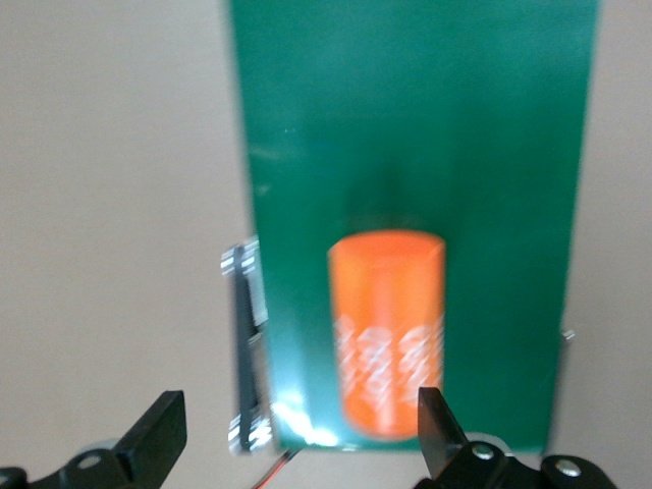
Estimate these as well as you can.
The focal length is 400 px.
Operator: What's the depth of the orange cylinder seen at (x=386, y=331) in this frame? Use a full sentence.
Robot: The orange cylinder seen at (x=386, y=331) is at a depth of 6.5 in.
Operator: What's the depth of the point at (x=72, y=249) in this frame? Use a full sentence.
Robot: The point at (x=72, y=249) is at a depth of 11.0 in.
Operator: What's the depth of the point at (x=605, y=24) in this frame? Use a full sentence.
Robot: The point at (x=605, y=24) is at a depth of 8.3 in.
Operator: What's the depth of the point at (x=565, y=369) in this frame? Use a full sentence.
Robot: The point at (x=565, y=369) is at a depth of 10.6 in.
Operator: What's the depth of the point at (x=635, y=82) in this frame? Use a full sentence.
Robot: The point at (x=635, y=82) is at a depth of 8.5 in.
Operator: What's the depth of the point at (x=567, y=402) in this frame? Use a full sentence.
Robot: The point at (x=567, y=402) is at a depth of 10.9 in.
